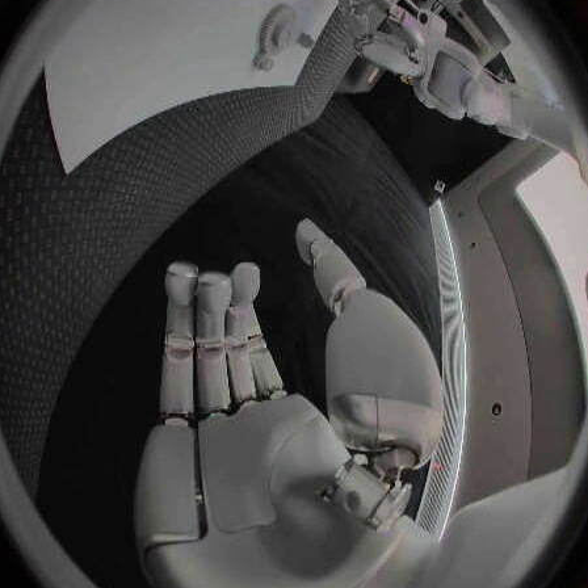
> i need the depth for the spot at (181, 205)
9.1 inches.
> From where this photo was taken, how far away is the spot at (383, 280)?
37.9 inches.
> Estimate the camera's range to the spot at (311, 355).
24.4 inches.
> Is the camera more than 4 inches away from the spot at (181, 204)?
Yes.
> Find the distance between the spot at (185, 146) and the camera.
6.3 inches.
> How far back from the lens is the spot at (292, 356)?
23.0 inches.
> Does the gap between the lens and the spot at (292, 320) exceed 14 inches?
Yes.
